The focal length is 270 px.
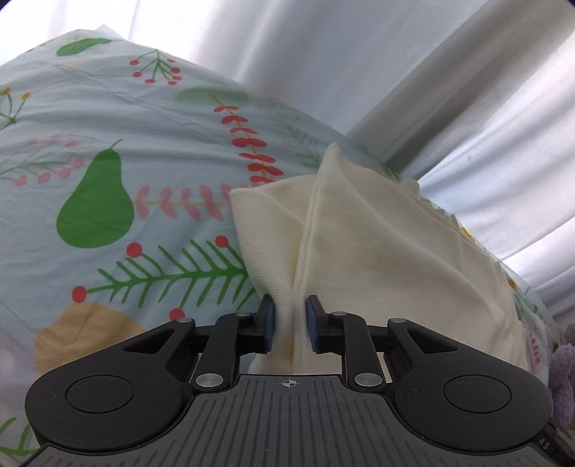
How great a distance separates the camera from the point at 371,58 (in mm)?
267

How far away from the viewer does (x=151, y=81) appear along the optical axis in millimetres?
227

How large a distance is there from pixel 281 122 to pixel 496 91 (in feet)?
0.996

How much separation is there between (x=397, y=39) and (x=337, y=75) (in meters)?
0.094

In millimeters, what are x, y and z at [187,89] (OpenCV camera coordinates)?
(-108, -157, 241)

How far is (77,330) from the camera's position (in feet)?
0.356

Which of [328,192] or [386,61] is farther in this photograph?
[386,61]

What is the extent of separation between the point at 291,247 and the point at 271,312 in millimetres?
60

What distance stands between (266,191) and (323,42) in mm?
215

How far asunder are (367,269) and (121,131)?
0.232 metres

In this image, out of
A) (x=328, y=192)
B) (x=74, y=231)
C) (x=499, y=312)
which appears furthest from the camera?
(x=499, y=312)

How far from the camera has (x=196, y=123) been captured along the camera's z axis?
0.226 m

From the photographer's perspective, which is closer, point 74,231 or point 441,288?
point 74,231

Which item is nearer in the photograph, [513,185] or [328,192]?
[328,192]

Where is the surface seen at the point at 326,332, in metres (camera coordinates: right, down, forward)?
(0.015, 0.037, 0.100)

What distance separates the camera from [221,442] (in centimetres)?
4.1

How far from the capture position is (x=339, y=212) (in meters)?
0.202

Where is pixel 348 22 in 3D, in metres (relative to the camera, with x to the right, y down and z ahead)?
(0.069, -0.250, 0.233)

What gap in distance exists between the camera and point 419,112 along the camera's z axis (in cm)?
29.7

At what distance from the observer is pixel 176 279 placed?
0.509ft

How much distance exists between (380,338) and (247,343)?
0.048 metres

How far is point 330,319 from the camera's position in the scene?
106 millimetres

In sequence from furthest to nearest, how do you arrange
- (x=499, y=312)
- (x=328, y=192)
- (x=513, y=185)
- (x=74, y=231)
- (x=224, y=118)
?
(x=513, y=185)
(x=499, y=312)
(x=224, y=118)
(x=328, y=192)
(x=74, y=231)
